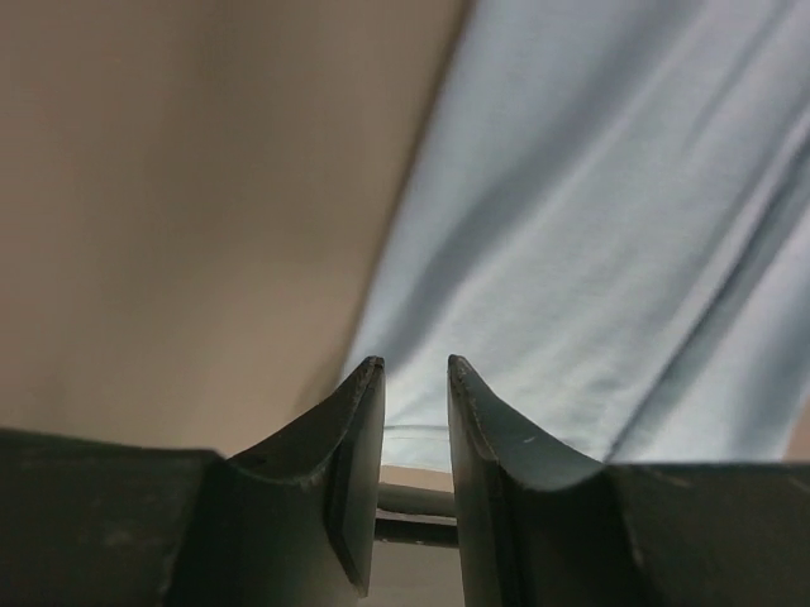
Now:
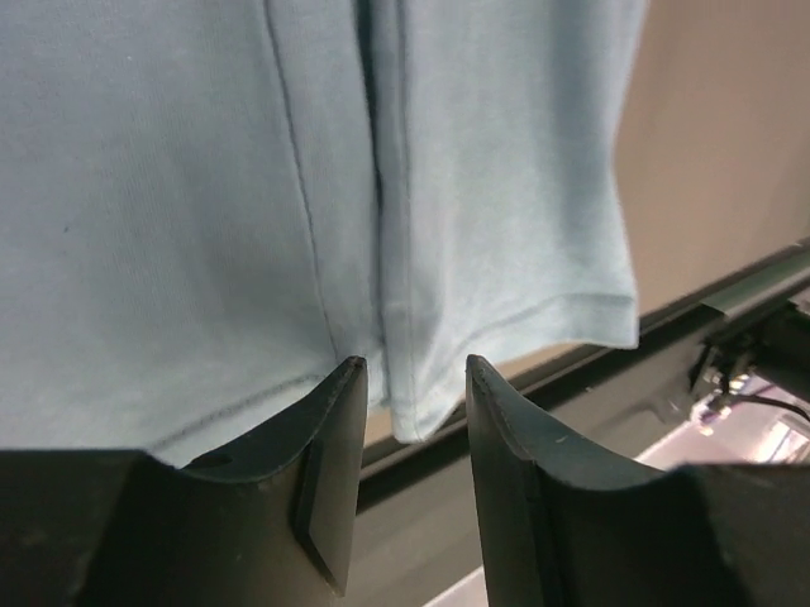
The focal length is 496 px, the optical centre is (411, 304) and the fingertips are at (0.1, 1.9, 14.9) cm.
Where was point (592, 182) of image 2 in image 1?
[776, 421]
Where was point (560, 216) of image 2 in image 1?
[742, 430]
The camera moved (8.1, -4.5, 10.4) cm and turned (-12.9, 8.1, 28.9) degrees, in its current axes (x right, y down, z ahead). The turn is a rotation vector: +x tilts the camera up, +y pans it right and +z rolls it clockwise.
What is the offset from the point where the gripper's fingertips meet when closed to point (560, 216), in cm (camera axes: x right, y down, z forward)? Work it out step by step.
Match in image 1: (742, 430)
Lens distortion: too large to triangulate
Estimated depth ≈ 17.8 cm
Right of the camera = (x - centre x) · depth / focal length = (560 - 411) · 17.8 / 496 = 5.3 cm
Down from the camera = (y - centre y) · depth / focal length = (216 - 304) · 17.8 / 496 = -3.2 cm
From the fingertips = (right, down, depth) - fingertips = (5.3, -3.2, 17.8) - (0.1, 1.9, 14.9) = (5.2, -5.1, 2.9) cm
Would closing now pinch that exact spot? no
